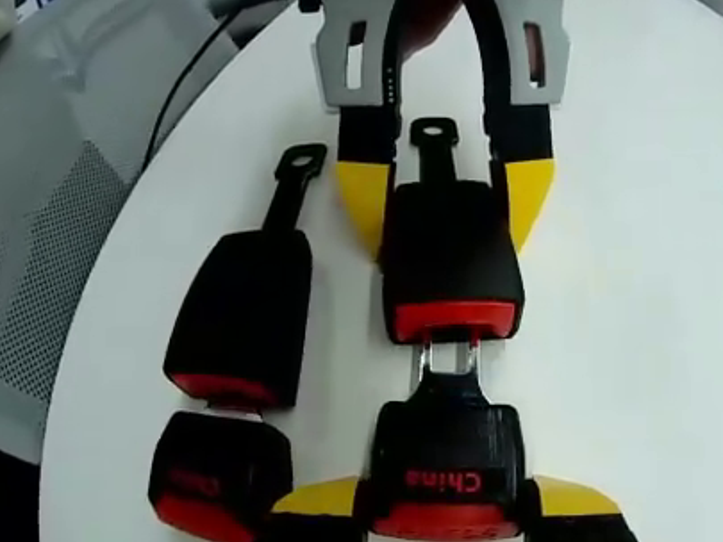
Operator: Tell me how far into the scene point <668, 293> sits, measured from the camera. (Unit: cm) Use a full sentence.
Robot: Point <668, 293> sits 14.5 centimeters from the camera.
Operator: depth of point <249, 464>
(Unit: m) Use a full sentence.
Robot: Point <249, 464> lies at roughly 0.103 meters from the camera.
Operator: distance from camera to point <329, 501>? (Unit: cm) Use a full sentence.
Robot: Point <329, 501> appears at a camera distance of 8.3 centimeters.
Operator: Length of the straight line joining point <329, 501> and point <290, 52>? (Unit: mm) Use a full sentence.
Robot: The distance separating point <329, 501> and point <290, 52> is roughly 412 millimeters.
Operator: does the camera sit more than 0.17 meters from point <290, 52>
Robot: Yes
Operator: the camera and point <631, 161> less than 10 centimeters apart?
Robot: No
